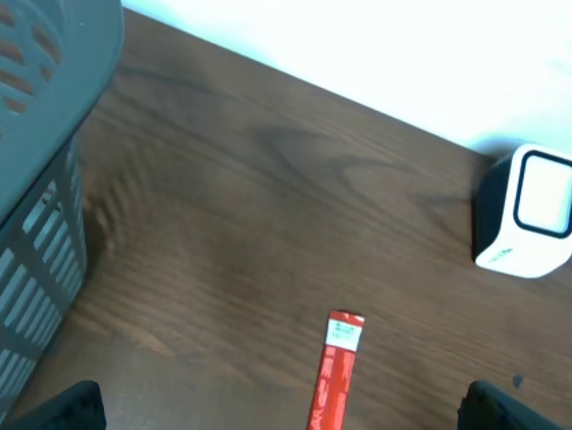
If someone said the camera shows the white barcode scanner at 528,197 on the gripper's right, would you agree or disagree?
agree
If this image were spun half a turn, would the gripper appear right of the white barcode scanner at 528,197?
yes
